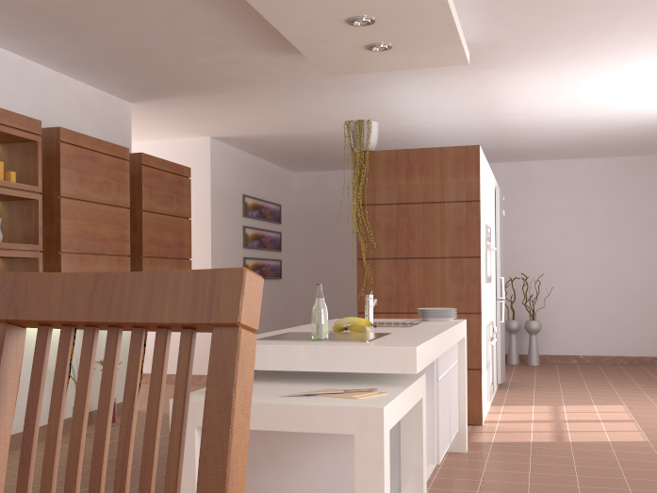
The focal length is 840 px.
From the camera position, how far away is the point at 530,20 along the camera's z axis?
483cm

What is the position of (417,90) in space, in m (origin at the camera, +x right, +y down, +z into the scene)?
(0.68, -1.20, 6.55)

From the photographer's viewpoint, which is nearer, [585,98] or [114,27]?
[114,27]

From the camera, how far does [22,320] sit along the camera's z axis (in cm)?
88

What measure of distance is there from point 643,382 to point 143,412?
4986mm

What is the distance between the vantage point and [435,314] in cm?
495

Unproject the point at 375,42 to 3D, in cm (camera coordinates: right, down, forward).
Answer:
(26, -113, 470)

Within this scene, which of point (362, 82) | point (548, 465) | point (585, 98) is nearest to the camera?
point (548, 465)

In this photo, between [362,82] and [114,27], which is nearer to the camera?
[114,27]

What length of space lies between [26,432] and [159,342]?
0.19 meters

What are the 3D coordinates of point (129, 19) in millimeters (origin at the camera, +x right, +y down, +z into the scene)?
(-1099, -1254, 4610)

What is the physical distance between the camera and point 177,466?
777mm

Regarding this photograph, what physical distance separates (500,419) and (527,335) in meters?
4.41

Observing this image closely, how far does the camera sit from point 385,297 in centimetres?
618

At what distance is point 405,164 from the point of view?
6176mm

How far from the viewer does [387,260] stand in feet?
20.3

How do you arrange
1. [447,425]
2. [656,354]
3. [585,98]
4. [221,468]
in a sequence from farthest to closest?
[656,354]
[585,98]
[447,425]
[221,468]

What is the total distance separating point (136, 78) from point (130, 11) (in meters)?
1.50

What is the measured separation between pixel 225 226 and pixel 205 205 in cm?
46

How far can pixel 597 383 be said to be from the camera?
841cm

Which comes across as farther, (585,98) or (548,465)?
(585,98)

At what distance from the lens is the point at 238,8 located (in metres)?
4.49

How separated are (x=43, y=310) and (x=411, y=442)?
281cm
